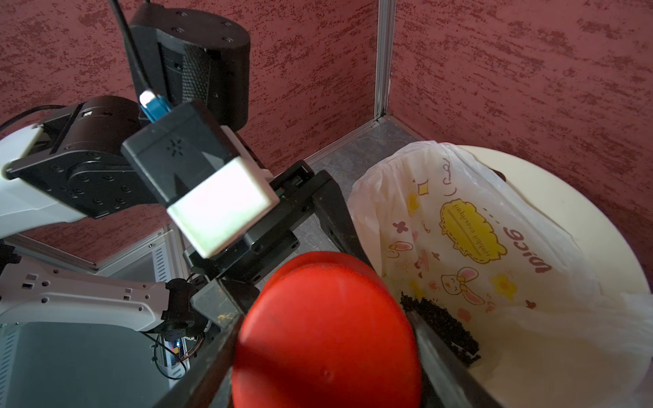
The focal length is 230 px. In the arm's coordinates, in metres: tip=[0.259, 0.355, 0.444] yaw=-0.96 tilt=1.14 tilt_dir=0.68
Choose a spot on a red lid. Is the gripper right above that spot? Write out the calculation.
Red lid: pixel (328, 336)
Spot straight below the gripper: (324, 330)
Offset right in the image ≈ 0.005 m
Offset up in the image ≈ -0.006 m
Image right, in the arm's axes = (cos(yaw), sin(yaw)) = (cos(-0.96), sin(-0.96)) = (0.574, -0.819)
Image up, in the arm's axes = (-sin(yaw), cos(yaw)) = (0.819, 0.574)
Move = offset right × image right + offset up × image up = 0.005 × (0.574, -0.819) + (-0.006) × (0.819, 0.574) = (-0.002, -0.008) m
New position = tip + move = (0.259, 0.355) + (-0.002, -0.008) = (0.257, 0.347) m
Distance to move = √((-0.002)² + (-0.008)²) = 0.008 m
Lined up (within 0.02 m)? 0.008 < 0.02, so yes
